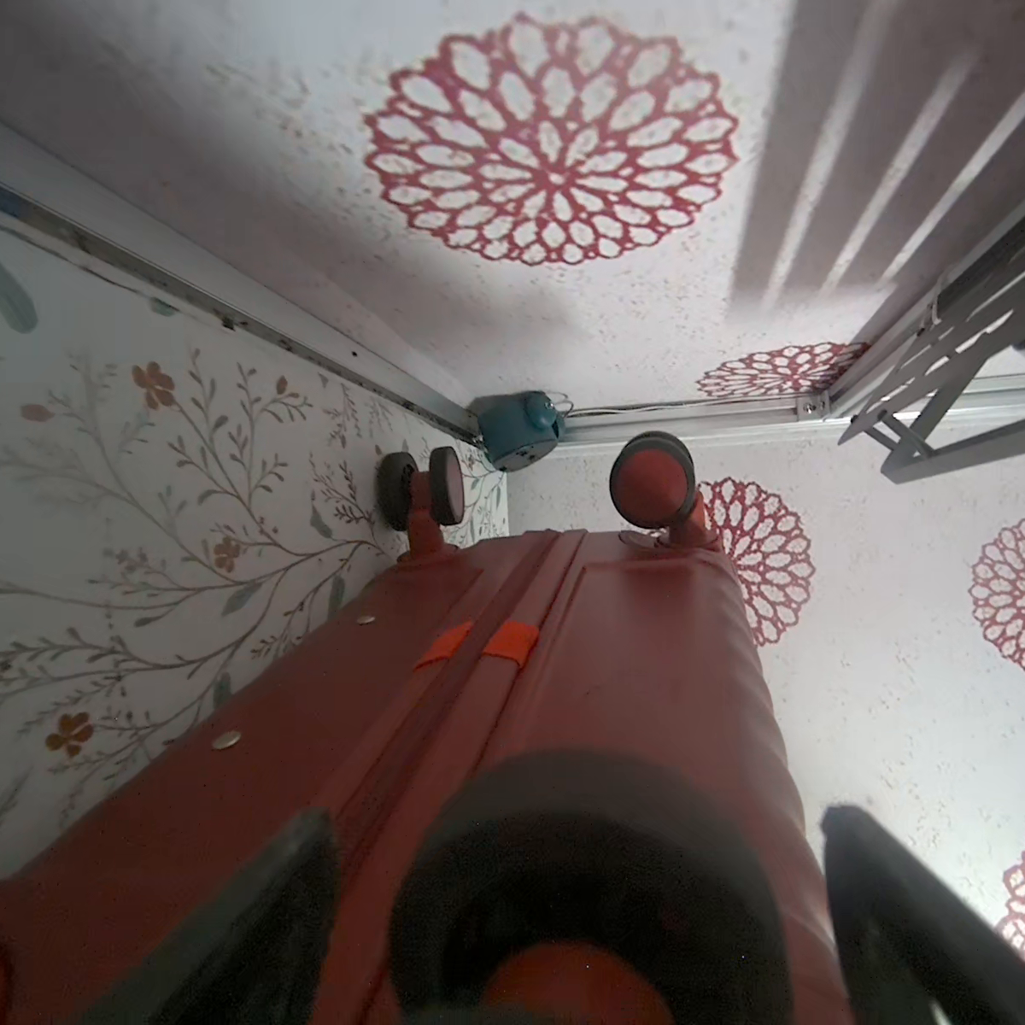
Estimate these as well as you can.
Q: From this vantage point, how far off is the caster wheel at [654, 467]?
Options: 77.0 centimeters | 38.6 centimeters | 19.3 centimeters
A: 38.6 centimeters
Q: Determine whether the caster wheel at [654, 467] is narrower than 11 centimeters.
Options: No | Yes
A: Yes
